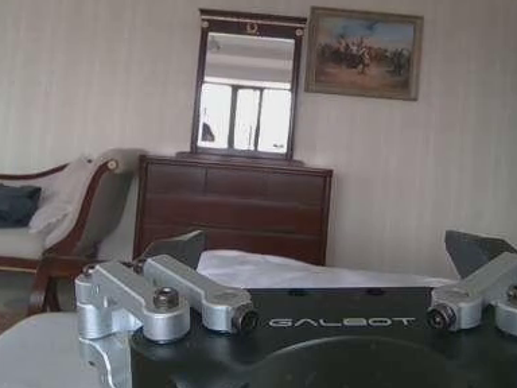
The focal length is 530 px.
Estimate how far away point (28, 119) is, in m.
3.61
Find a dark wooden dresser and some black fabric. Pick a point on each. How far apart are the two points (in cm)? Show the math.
Dark wooden dresser: pixel (255, 206), depth ≈ 318.9 cm
Black fabric: pixel (0, 206), depth ≈ 300.7 cm
Offset in the image plane ≈ 144.0 cm
Depth offset = 318.9 − 300.7 = 18.2 cm
Total distance = √(offset in the image plane² + depth offset²) = √(144.0² + 18.2²) = 145.1 cm
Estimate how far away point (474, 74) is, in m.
3.80
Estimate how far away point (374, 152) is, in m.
3.73
